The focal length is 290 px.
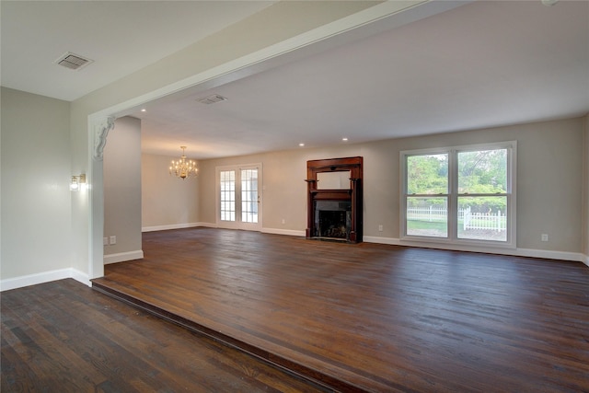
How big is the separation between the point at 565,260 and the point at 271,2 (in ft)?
20.3

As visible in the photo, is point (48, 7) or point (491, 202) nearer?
point (48, 7)

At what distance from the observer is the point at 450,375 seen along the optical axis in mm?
1862

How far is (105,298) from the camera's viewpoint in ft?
11.3

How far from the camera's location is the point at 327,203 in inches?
297

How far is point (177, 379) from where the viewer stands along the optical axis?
192cm

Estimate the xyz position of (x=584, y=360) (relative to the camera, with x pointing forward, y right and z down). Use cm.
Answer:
(203, 206, 116)

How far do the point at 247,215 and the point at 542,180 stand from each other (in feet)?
24.6

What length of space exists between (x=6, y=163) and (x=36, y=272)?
1.50 m

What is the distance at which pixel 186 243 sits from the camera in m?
6.81

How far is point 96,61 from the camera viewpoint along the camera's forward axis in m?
2.95

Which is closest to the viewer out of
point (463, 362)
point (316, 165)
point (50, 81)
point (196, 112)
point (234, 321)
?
point (463, 362)

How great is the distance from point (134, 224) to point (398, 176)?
18.2ft

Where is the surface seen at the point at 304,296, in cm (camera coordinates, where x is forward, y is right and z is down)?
(326, 11, 114)

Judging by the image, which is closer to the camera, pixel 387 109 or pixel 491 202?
pixel 387 109

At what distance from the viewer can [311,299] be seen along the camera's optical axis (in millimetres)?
3182

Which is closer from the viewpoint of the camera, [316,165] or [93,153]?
[93,153]

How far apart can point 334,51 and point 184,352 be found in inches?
113

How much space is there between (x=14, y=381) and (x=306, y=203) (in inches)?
259

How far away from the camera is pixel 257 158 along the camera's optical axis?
9.12 meters

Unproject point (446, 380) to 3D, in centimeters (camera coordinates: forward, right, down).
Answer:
(182, 96, 117)

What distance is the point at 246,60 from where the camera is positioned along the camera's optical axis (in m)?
2.17

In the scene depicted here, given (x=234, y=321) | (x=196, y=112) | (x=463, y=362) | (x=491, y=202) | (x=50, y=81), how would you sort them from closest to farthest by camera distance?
(x=463, y=362) < (x=234, y=321) < (x=50, y=81) < (x=196, y=112) < (x=491, y=202)
